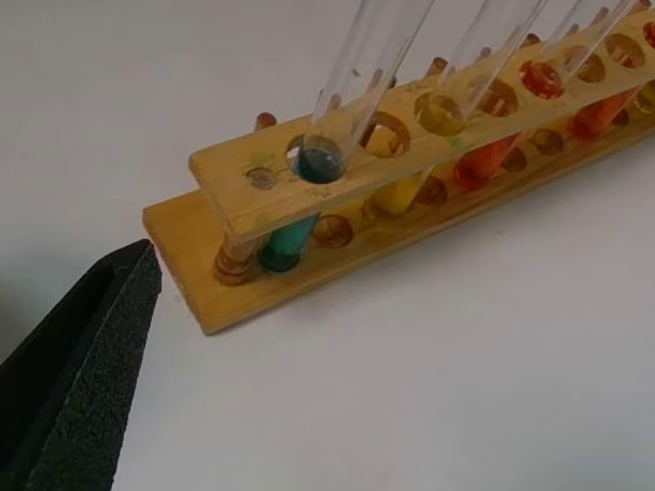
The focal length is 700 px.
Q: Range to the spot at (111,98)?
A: approximately 36.1 cm
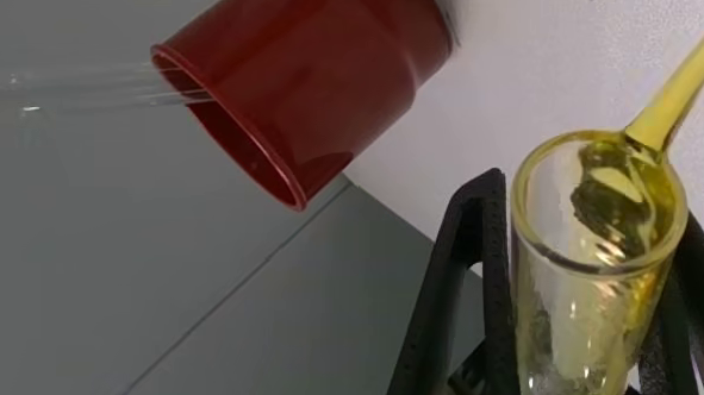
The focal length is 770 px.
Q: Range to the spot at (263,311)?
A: approximately 67.9 cm
